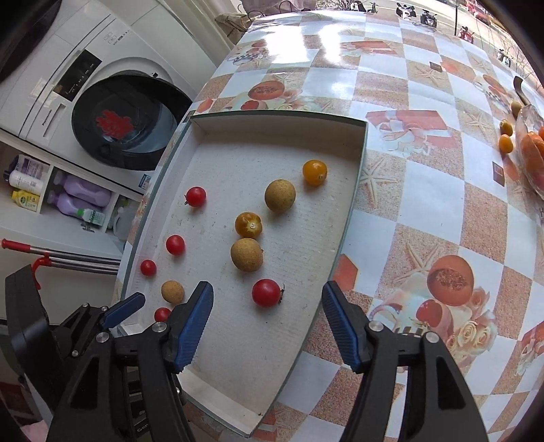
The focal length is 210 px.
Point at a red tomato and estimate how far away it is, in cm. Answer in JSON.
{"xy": [267, 293], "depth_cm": 15.3}
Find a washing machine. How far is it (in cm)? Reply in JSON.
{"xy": [108, 120], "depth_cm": 42.7}
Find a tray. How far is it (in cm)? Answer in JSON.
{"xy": [231, 154], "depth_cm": 22.3}
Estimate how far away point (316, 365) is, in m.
0.147
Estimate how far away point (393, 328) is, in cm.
13.1
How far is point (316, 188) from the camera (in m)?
0.178
